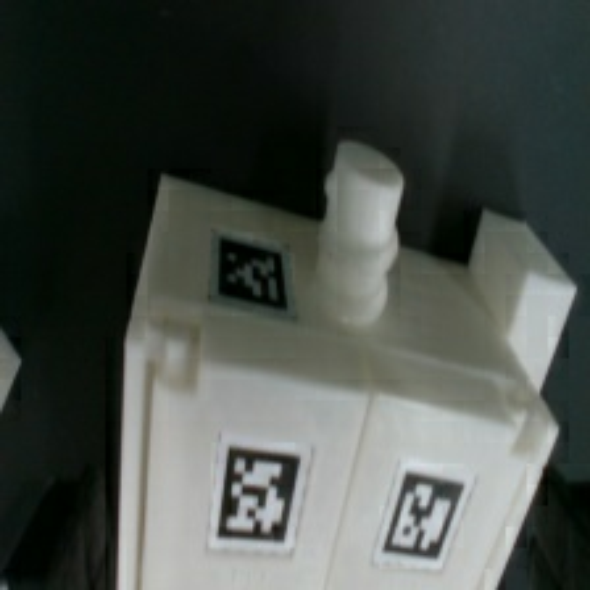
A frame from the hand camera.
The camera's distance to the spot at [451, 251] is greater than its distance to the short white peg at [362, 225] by 0.052 m.
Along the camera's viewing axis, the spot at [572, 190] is 0.170 m out.
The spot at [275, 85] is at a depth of 0.142 m.
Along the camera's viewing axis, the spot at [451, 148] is 0.158 m out.
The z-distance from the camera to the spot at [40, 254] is 0.148 m.
